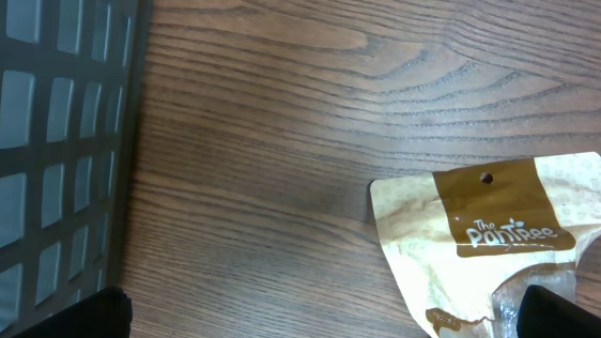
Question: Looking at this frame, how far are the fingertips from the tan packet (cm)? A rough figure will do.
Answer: 16 cm.

